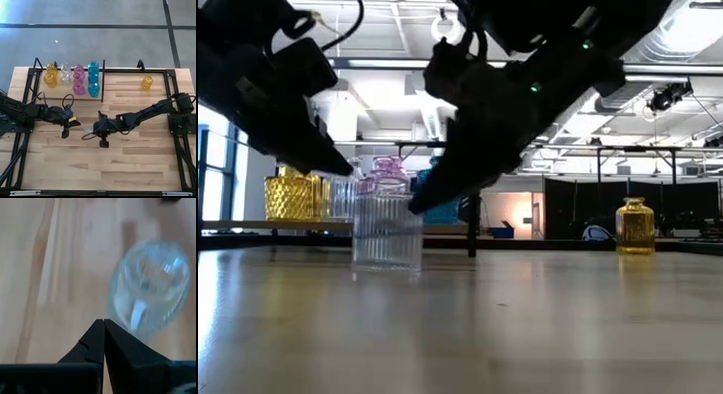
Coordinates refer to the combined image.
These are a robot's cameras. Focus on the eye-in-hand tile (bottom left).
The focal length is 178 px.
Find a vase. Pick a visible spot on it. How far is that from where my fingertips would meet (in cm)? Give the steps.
Where the fingertips would meet: at (105, 326), depth ≈ 10.9 cm
Vase: at (149, 291), depth ≈ 17.3 cm
Ahead = object depth - fingertip depth = 17.3 - 10.9 = 6.4 cm
Right of the fingertips ≈ 5.0 cm
Down from the fingertips ≈ -2.3 cm
Total distance = sqrt(ahead^2 + right^2 + down^2) = sqrt(6.4^2 + 5.0^2 + (-2.3)^2) = 8.4 cm
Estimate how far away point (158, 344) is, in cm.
15.3
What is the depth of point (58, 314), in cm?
17.0
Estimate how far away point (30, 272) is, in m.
0.19
